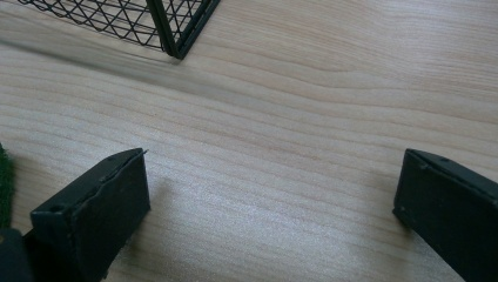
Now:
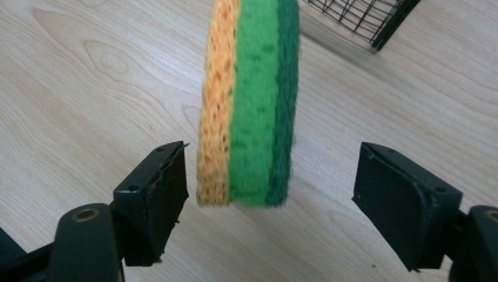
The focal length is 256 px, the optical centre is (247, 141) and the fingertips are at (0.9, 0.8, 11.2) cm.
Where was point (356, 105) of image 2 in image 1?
[157, 137]
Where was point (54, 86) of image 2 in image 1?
out of view
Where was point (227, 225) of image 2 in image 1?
out of view
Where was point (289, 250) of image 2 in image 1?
out of view
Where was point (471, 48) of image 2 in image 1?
[296, 33]
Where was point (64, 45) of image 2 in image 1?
out of view
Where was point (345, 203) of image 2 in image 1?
out of view
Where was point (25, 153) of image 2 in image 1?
out of view
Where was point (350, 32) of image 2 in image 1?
[142, 46]
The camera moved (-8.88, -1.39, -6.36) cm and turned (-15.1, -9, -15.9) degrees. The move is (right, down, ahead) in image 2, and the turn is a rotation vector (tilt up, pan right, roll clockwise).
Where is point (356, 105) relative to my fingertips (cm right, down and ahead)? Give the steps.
In image 1: (157, 137)
Lens distortion: small
Without the rotation = (157, 137) rotated by (15.1, 9, 15.9) degrees = (210, 50)
Disparity in x = 210 - 356 = -146 px
Pixels from centre = 210 - 247 = -37 px
Depth = (focal length × move right - pixels from centre × move ahead) / disparity = (256 × (-8.88) - (-37) × (-6.36)) / (-146) = (-2273.28 - 235.32) / (-146) = -2508.6 / (-146) = 17.2 cm
Right of the camera = (x - centre x) × depth / focal length = (356 - 247) × 17.2 / 256 = 7.3 cm
Down from the camera = (y - centre y) × depth / focal length = (105 - 141) × 17.2 / 256 = -2.4 cm
Offset = (right, down, depth) - fingertips = (7.3, -2.4, 17.2) - (0.9, 0.8, 11.2) = (6.4, -3.2, 6.0) cm
Between the fingers? no
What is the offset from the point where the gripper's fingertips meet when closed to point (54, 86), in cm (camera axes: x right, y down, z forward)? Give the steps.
In image 1: out of view, so can't triangulate
Depth by eye ≈ 19.0 cm
Right of the camera ≈ -14.5 cm
Down from the camera ≈ -4.2 cm
Offset = (right, down, depth) - fingertips = (-14.5, -4.2, 19.0) - (0.9, 0.8, 11.2) = (-15.4, -5.0, 7.8) cm
Between the fingers? no
